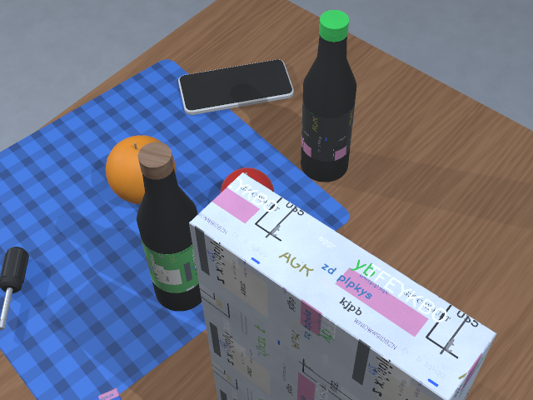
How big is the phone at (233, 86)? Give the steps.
Actual size ≈ 14.8 cm
Opposite edges: (181, 96), (288, 77)
Size in pixels = √((288 - 181)² + (96 - 77)²) = 109 px
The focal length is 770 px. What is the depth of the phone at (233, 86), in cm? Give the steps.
Distance from the camera = focal length · actual size / size in pixels = 770 · 14.8 / 109 = 104.6 cm
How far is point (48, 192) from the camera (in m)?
0.958
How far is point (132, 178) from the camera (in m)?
0.889
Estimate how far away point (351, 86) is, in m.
0.852
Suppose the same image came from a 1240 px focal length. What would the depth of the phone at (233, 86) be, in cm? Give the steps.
Distance from the camera = focal length · actual size / size in pixels = 1240 · 14.8 / 109 = 168.4 cm
